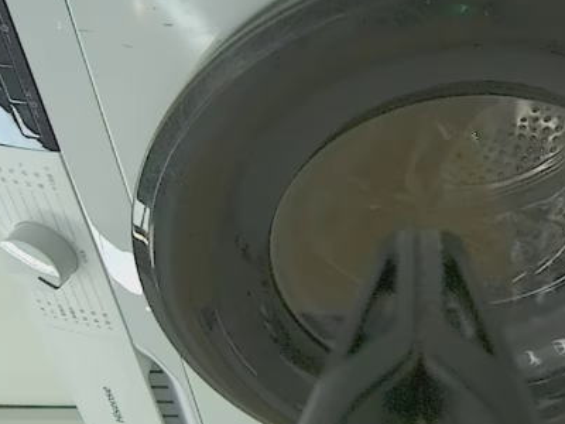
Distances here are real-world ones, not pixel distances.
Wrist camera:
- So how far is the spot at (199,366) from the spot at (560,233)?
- Best guess: 31.6 centimeters.
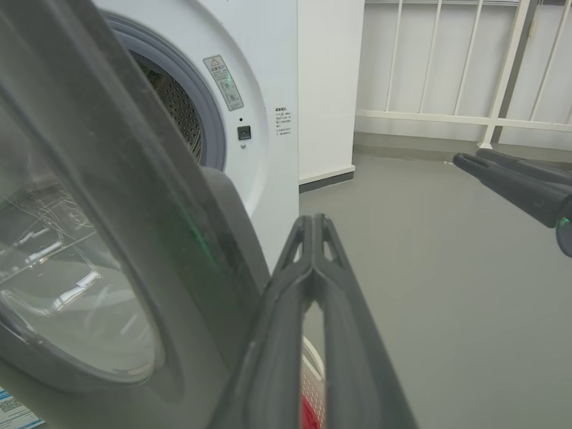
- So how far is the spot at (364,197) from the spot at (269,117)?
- Best guess: 88.8 centimeters.
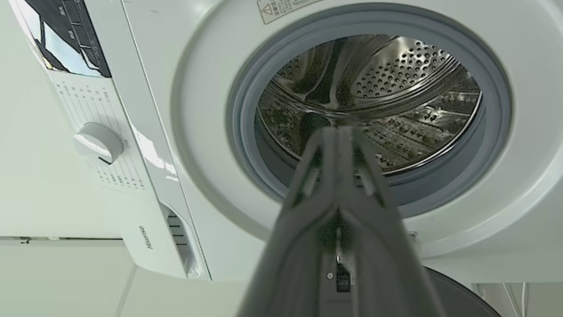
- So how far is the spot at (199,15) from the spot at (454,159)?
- Best guess: 39.4 centimeters.
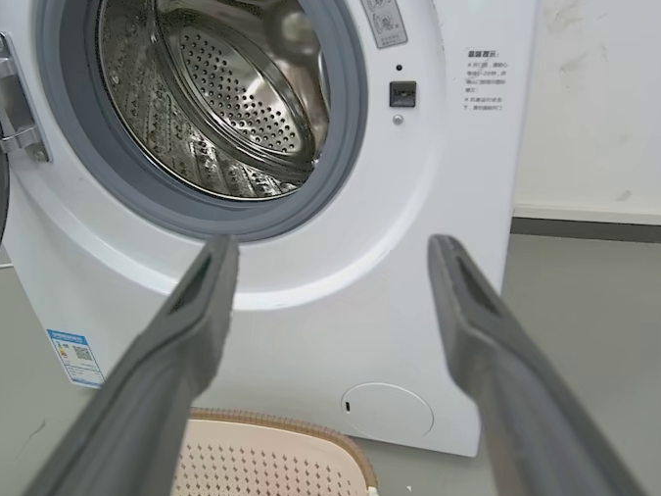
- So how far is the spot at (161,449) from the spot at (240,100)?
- Best guess: 83.3 centimeters.
